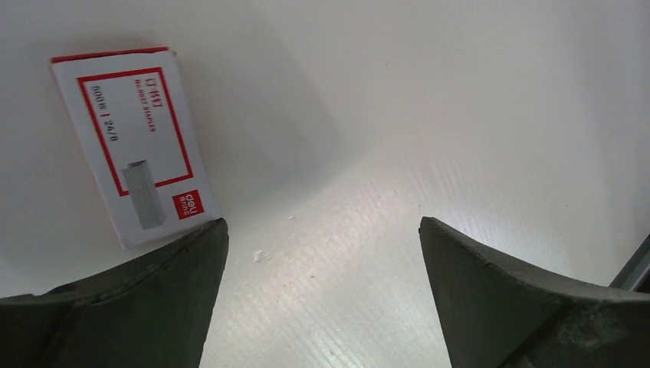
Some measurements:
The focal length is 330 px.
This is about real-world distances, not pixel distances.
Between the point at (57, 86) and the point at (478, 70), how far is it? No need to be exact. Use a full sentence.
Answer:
From the point at (478, 70) to the point at (57, 86) it is 22 cm.
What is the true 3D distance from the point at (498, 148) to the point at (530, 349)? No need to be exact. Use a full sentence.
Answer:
The segment joining the point at (498, 148) and the point at (530, 349) has a length of 19 cm.
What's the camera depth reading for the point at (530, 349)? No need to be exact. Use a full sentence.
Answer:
The point at (530, 349) appears at a camera distance of 7 cm.
